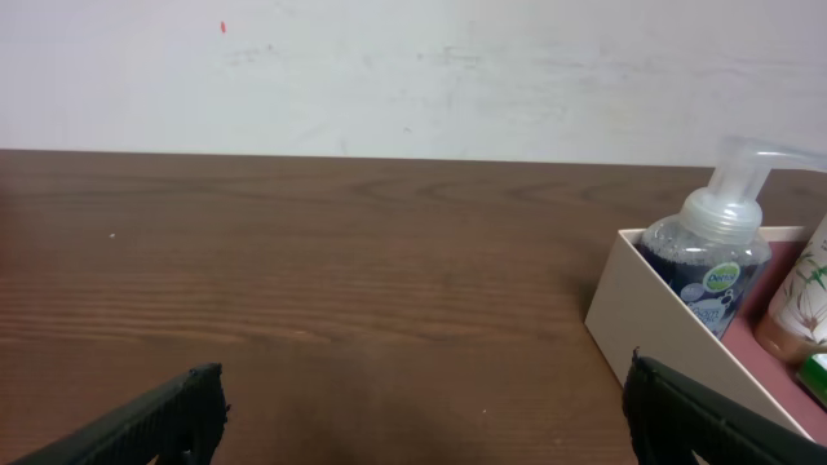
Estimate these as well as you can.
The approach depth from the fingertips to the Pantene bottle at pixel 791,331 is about 0.172 metres.
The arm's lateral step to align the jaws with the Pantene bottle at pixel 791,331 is 0.275 metres right.
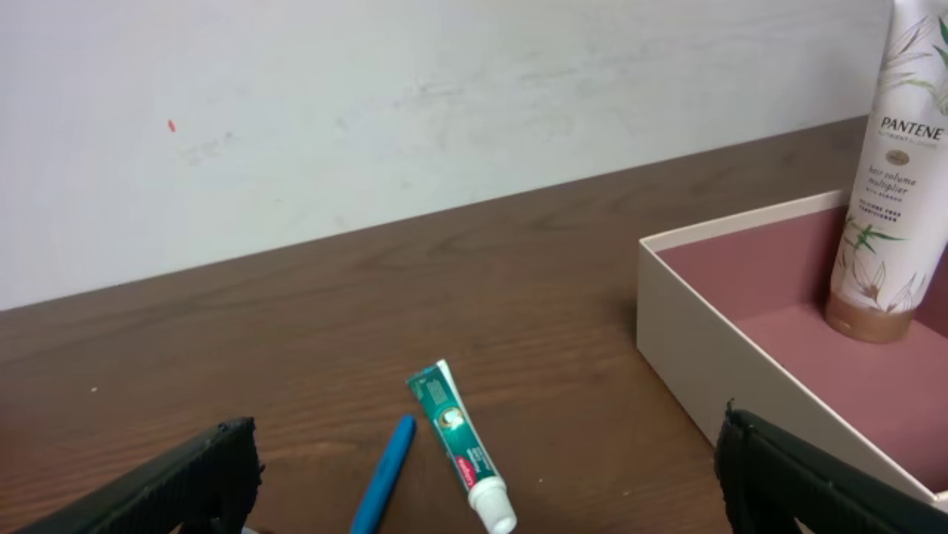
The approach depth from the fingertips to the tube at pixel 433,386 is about 0.192 metres.
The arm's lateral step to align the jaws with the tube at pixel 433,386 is 0.030 metres left.
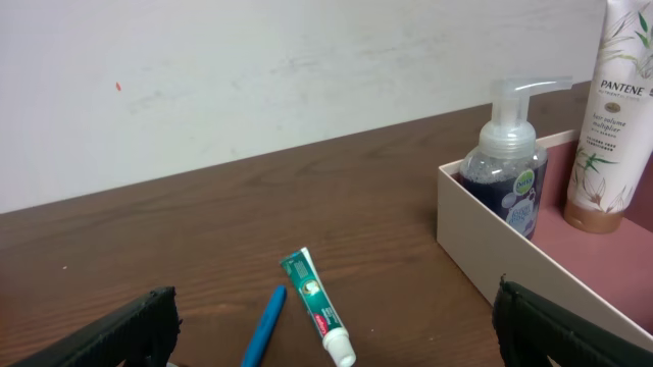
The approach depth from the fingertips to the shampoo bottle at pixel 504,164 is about 0.175 metres.
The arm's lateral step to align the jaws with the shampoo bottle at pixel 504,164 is 0.141 metres right.
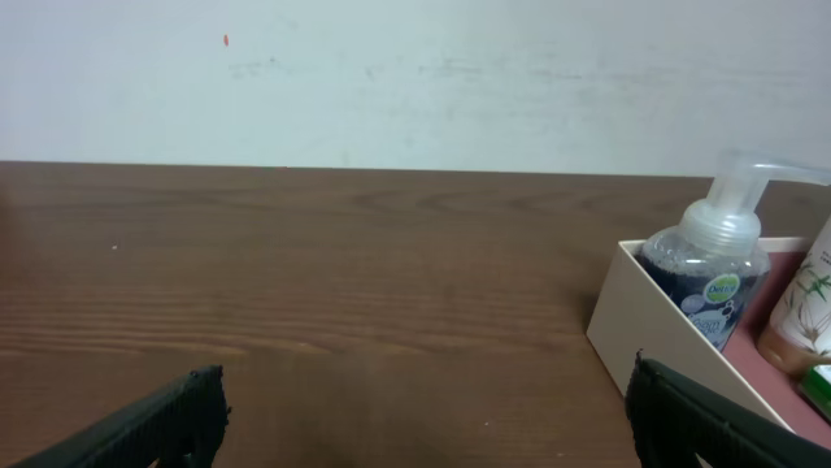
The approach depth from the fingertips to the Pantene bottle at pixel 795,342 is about 0.169 metres.
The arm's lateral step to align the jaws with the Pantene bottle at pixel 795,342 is 0.275 metres right.
